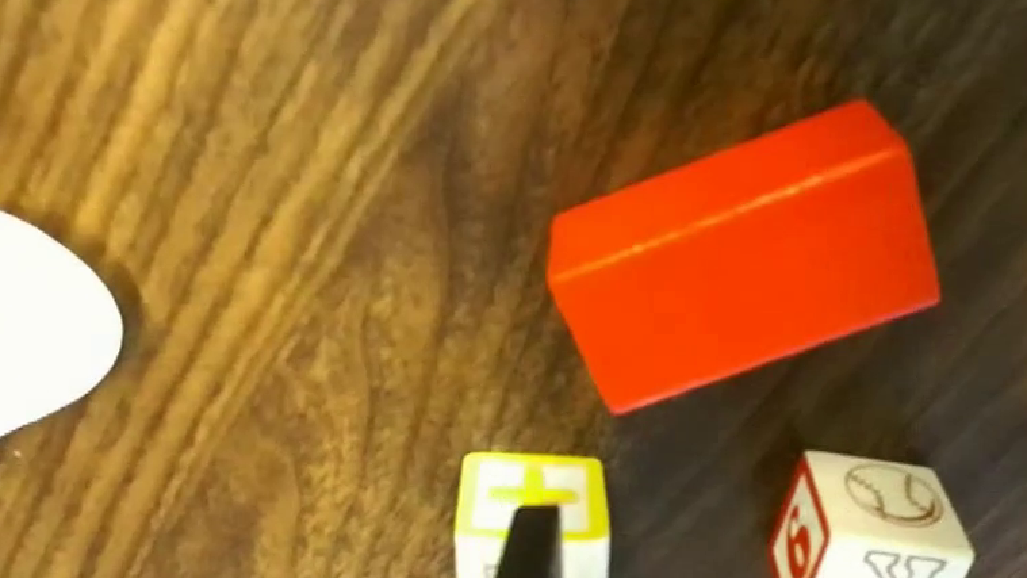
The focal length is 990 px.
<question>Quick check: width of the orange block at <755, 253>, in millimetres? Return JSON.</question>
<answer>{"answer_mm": 37}</answer>
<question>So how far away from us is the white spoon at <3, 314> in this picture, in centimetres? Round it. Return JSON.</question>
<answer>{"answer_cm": 18}</answer>
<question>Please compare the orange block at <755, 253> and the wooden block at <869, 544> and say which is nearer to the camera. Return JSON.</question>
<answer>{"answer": "orange block"}</answer>
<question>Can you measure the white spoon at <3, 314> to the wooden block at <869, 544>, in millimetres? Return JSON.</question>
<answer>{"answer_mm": 164}</answer>
